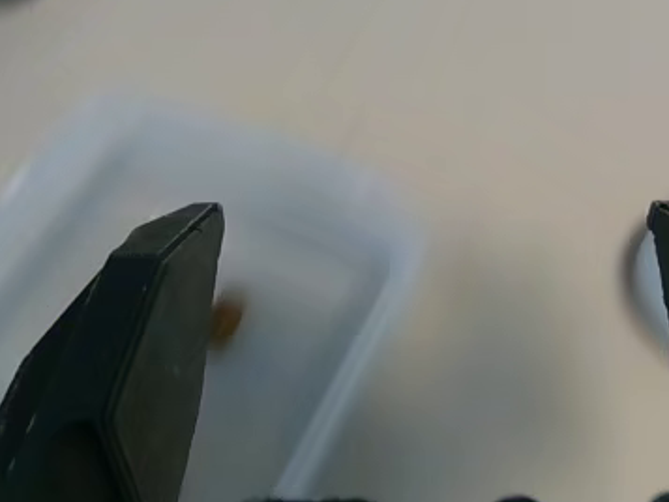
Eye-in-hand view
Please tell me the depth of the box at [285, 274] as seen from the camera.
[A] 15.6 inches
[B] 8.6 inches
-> B
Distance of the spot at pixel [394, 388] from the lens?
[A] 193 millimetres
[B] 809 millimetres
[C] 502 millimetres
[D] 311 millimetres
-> A
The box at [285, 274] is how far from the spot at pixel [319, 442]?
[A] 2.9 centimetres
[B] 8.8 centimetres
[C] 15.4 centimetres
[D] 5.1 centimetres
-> D
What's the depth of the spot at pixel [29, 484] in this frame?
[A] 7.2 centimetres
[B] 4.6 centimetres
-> A
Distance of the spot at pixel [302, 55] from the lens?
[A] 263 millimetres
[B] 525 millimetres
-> A
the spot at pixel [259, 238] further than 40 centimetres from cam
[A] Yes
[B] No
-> B
